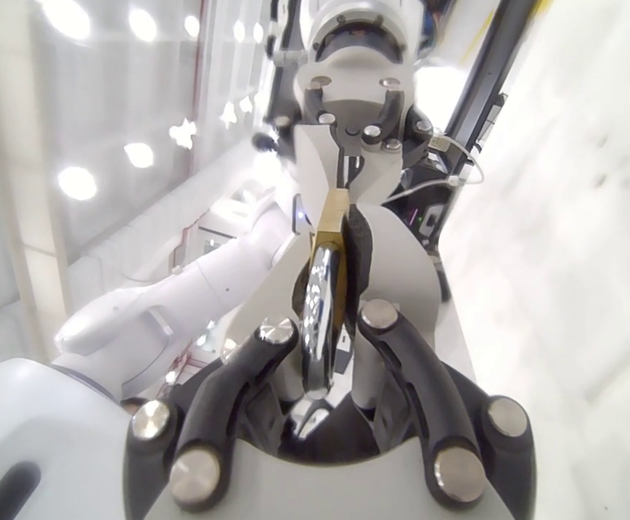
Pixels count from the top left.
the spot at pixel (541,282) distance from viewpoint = 0.28m
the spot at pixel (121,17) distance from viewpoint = 3.72m
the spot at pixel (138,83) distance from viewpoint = 4.27m
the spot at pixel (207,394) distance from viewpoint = 0.07m
